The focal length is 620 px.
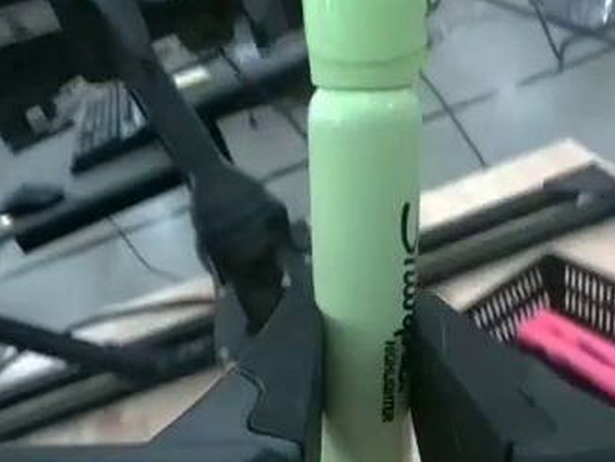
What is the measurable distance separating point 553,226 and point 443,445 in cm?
58.0

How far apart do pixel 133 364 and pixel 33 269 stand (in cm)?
253.6

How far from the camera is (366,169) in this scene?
84 mm

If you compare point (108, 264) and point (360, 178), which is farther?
point (108, 264)

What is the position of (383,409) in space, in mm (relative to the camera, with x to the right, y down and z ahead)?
(12, 27, 95)

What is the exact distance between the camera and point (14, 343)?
574 millimetres

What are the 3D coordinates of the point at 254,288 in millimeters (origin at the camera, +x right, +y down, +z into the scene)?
(-52, 55, 601)

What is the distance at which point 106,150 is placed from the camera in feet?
3.506

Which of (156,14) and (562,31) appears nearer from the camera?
(156,14)

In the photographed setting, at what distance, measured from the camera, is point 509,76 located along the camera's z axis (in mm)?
3141

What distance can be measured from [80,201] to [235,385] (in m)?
0.962

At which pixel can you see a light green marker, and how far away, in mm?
[369,146], 82 mm

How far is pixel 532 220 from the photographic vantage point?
63.4 cm

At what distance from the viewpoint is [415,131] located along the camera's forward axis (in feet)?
0.281

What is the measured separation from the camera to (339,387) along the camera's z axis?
0.311ft

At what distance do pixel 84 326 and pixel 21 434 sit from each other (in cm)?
15.6

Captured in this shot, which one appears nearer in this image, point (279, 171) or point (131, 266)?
point (131, 266)

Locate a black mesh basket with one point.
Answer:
(600, 326)

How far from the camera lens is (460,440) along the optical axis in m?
0.074
